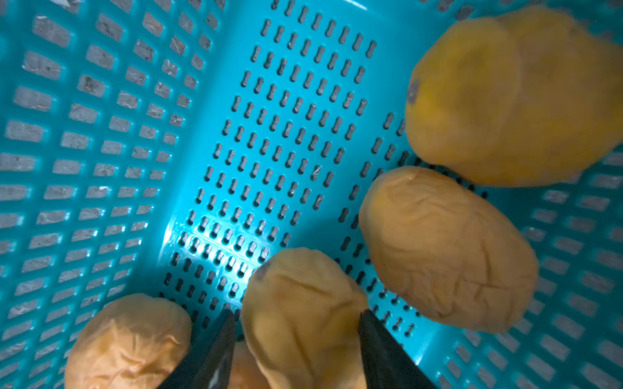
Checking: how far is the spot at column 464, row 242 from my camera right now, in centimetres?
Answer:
8.8 cm
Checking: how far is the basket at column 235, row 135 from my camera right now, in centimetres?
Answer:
13.8 cm
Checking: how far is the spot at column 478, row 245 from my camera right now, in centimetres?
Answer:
8.7 cm
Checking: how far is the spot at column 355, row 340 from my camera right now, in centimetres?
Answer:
8.7 cm
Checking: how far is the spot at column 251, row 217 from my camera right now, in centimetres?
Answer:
14.5 cm
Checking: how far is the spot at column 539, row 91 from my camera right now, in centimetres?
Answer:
7.7 cm
